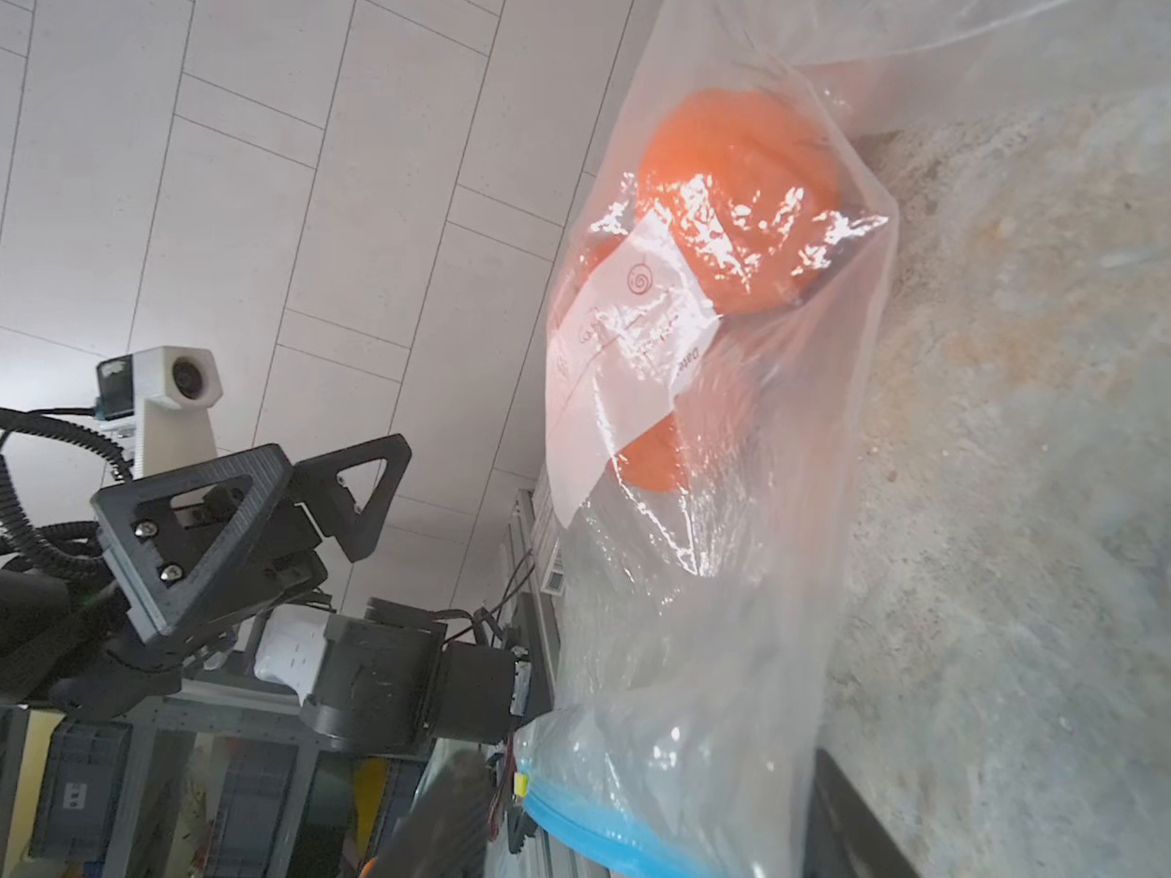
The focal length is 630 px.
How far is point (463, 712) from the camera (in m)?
0.434
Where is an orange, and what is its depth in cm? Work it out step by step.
Location: (741, 172)
Endpoints: (677, 108), (816, 276)
Size in pixels = √((816 − 677)² + (276 − 108)²) = 218 px
Real size ≈ 7.8 cm
Depth = focal length × real size / size in pixels = 630 × 7.8 / 218 = 22.5 cm
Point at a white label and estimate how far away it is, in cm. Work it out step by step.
Location: (628, 344)
Endpoints: (559, 323), (663, 417)
Size in pixels = √((663 − 559)² + (417 − 323)²) = 140 px
Real size ≈ 5.7 cm
Depth = focal length × real size / size in pixels = 630 × 5.7 / 140 = 25.6 cm
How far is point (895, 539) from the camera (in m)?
0.181
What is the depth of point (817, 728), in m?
0.190
